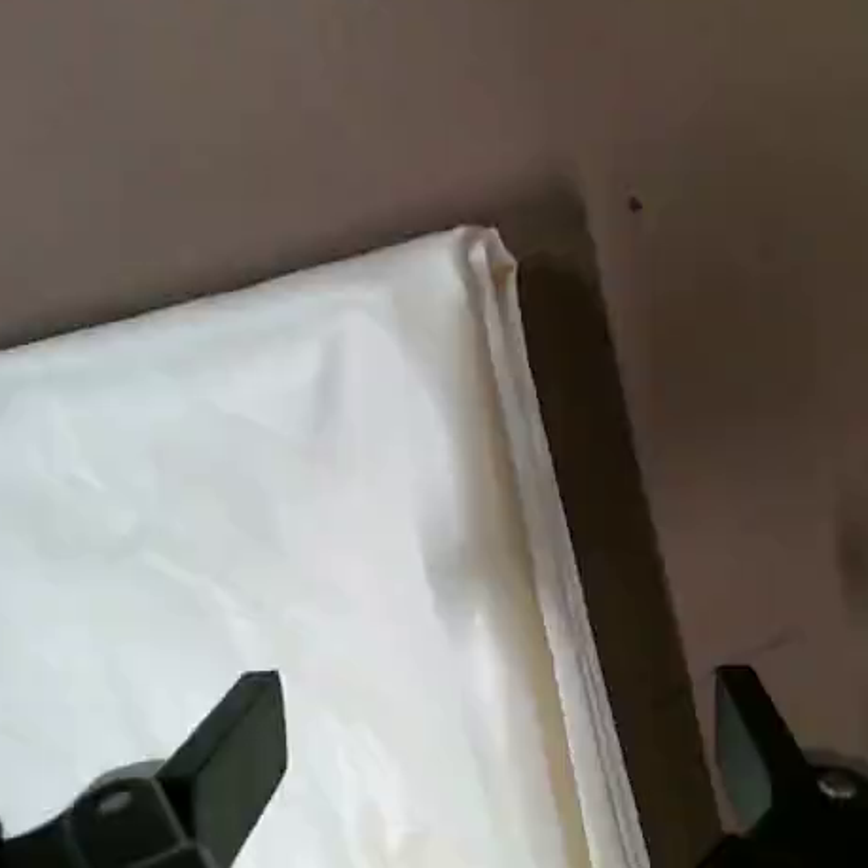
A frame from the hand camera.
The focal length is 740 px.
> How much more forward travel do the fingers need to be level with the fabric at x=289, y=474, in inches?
1.8
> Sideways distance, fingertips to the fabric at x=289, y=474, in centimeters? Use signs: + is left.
+6.1
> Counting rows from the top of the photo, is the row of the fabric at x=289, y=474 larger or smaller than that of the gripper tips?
smaller
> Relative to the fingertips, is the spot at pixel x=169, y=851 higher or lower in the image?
lower
